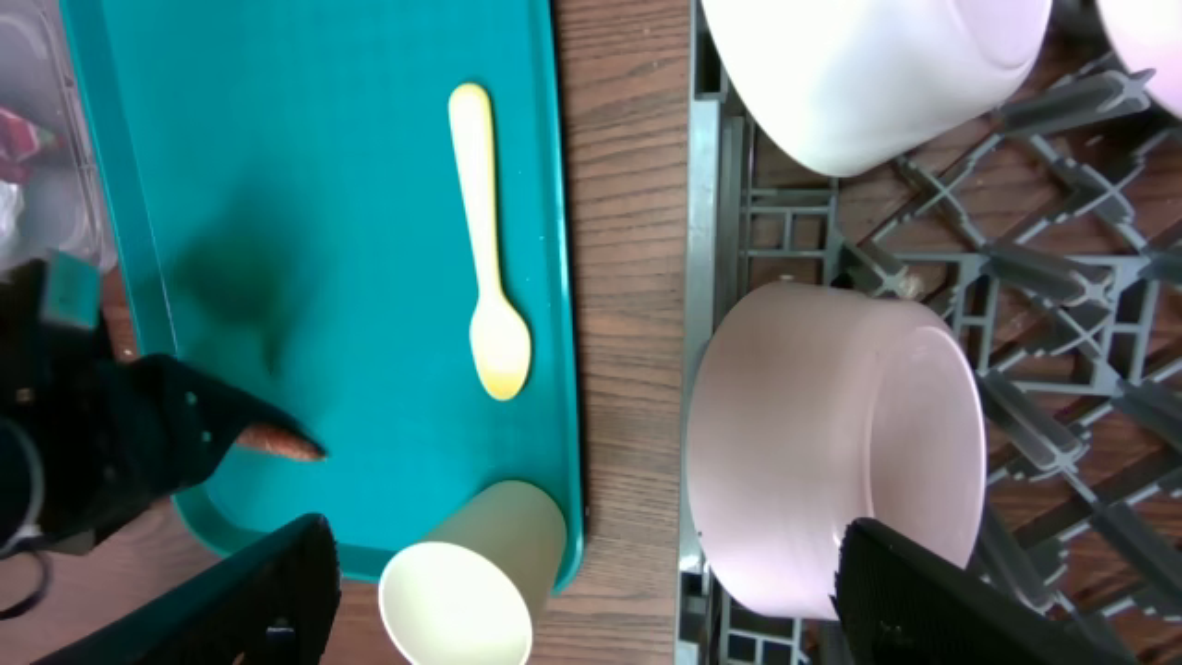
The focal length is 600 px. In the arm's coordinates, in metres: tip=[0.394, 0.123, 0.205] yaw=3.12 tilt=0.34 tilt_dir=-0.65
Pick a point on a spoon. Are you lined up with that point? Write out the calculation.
Spoon: pixel (499, 331)
Where the gripper would land: (678, 364)
Error right in the image ≈ -0.105 m
Error up in the image ≈ -0.016 m, after correcting for the viewing angle (in raw pixels, the point is above the landing spot)
Image right, in the arm's axes = (cos(yaw), sin(yaw)) = (cos(3.12), sin(3.12)) = (-1.000, 0.022)
Image up, in the arm's axes = (-sin(yaw), cos(yaw)) = (-0.022, -1.000)
Move = error right · image right + error up · image up = -0.105 · (-1.000, 0.022) + (-0.016) · (-0.022, -1.000) = (0.105, 0.014) m
Goal = tip + move = (0.394, 0.123) + (0.105, 0.014) = (0.499, 0.137) m
Length of the move = √(0.105² + 0.014²) = 0.106 m
Lined up (within 0.02 m)? 0.106 ≥ 0.02, so no
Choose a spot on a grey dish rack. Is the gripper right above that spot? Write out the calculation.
Grey dish rack: pixel (1090, 292)
Where the gripper would land: (678, 364)
Error right in the image ≈ 0.111 m
Error up in the image ≈ 0.028 m
Image right, in the arm's axes = (cos(yaw), sin(yaw)) = (cos(3.12), sin(3.12)) = (-1.000, 0.022)
Image up, in the arm's axes = (-sin(yaw), cos(yaw)) = (-0.022, -1.000)
Move = error right · image right + error up · image up = 0.111 · (-1.000, 0.022) + 0.028 · (-0.022, -1.000) = (-0.112, -0.026) m
Goal = tip + move = (0.394, 0.123) + (-0.112, -0.026) = (0.282, 0.097) m
Length of the move = √((-0.112)² + (-0.026)²) = 0.115 m
Lined up (within 0.02 m)? 0.115 ≥ 0.02, so no
